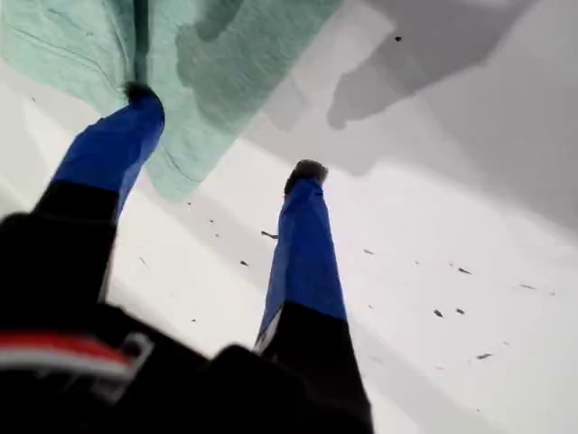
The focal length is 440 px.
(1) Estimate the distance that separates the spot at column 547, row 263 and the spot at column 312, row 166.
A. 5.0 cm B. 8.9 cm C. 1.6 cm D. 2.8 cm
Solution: B
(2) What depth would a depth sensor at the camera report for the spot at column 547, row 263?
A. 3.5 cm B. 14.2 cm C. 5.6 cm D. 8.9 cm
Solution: B
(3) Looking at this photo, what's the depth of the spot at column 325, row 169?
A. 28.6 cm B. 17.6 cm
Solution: B
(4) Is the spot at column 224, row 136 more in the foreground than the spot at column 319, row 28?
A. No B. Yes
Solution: A
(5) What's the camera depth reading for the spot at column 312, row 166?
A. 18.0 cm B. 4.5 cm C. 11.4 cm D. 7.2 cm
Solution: A
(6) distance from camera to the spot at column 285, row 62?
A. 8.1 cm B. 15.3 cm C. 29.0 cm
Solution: B
